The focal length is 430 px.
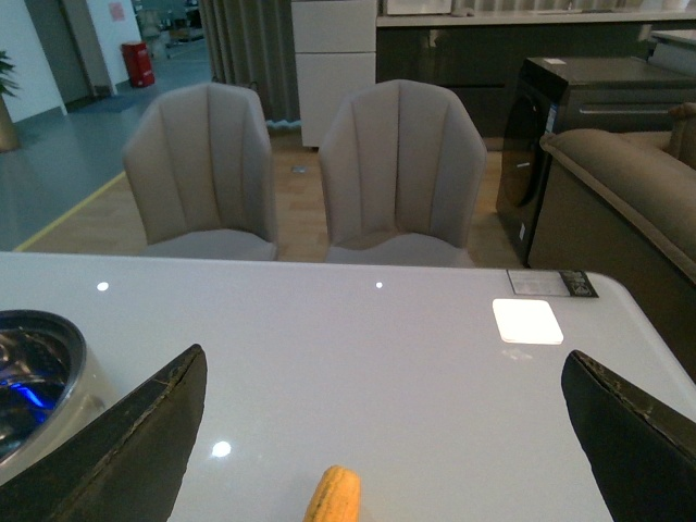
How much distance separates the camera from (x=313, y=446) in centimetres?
47.4

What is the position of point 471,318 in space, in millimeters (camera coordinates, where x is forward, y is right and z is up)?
(667, 190, -80)

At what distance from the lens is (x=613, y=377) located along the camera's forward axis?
8.8cm

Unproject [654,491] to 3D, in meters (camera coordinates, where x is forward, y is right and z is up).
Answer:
(0.075, 0.053, -0.039)

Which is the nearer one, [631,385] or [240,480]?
[631,385]

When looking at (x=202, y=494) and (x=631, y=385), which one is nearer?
(x=631, y=385)

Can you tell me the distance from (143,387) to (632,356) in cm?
68.5

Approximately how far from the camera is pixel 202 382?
3.85 inches

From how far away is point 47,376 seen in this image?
449 mm

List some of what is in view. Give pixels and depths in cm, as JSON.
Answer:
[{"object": "small printed label", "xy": [552, 282], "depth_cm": 74.1}]

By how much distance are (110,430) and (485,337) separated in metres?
0.614

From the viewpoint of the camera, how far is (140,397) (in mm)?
79

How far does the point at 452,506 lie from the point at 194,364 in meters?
0.409

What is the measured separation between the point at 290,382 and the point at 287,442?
95mm

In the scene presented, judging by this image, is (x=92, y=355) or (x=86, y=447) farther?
(x=92, y=355)

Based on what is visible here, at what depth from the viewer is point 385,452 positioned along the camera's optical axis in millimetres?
466

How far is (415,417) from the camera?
0.513 meters

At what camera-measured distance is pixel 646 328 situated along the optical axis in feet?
2.121
